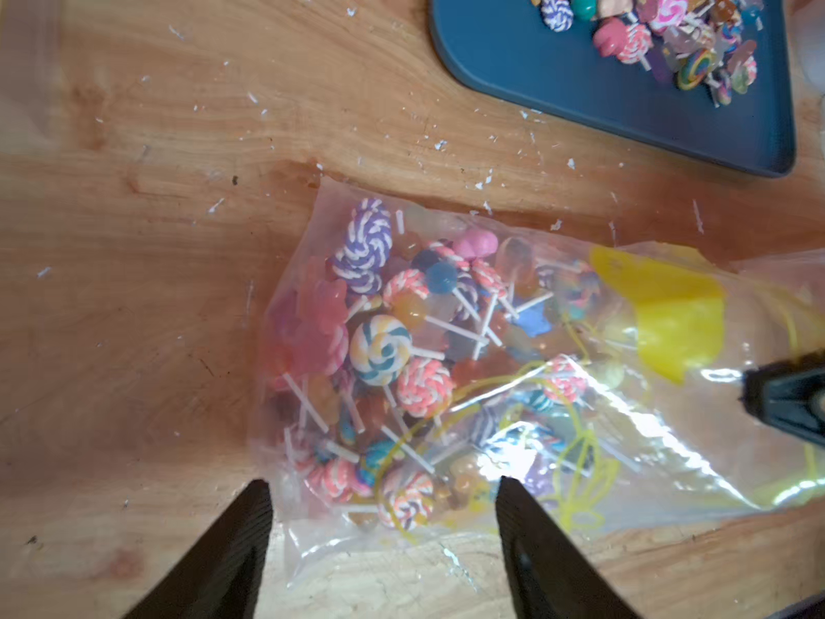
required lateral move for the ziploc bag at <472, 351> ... right
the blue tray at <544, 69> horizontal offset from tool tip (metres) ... 0.108 right
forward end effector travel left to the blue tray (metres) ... 0.206
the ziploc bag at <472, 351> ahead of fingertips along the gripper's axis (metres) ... 0.058
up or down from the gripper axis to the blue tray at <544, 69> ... up
